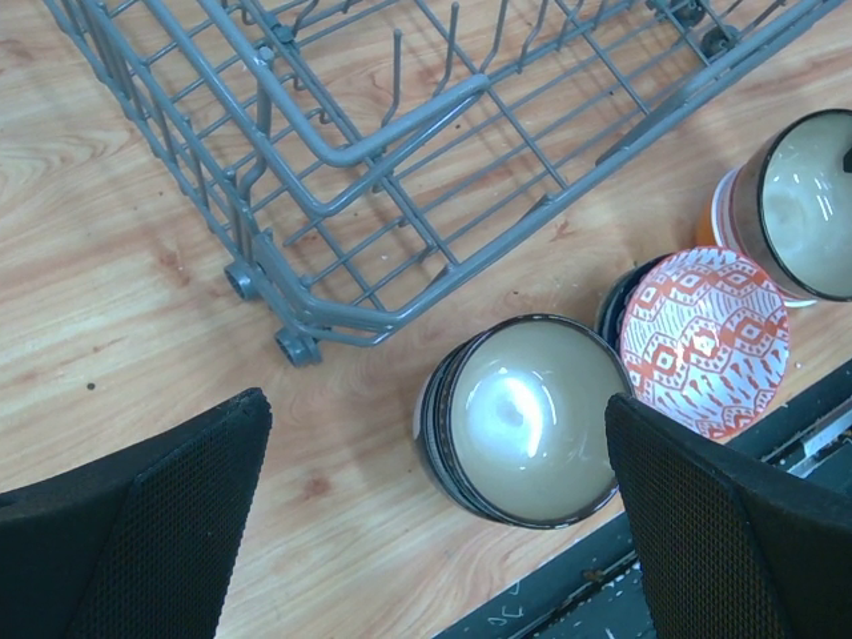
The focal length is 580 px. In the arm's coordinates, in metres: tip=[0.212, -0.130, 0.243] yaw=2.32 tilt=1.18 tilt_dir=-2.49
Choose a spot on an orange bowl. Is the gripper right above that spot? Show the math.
Orange bowl: pixel (706, 232)
Spot straight below the gripper: (350, 456)
Error right in the image ≈ 0.253 m
Error up in the image ≈ 0.172 m
Image right, in the arm's axes = (cos(yaw), sin(yaw)) = (cos(2.32), sin(2.32)) = (-0.681, 0.732)
Image up, in the arm's axes = (-sin(yaw), cos(yaw)) = (-0.732, -0.681)
Move = error right × image right + error up × image up = 0.253 × (-0.681, 0.732) + 0.172 × (-0.732, -0.681) = (-0.298, 0.068) m
Goal = tip + move = (0.212, -0.130) + (-0.298, 0.068) = (-0.086, -0.062) m
Length of the move = √((-0.298)² + 0.068²) = 0.306 m
Lined up (within 0.02 m)? 0.306 ≥ 0.02, so no
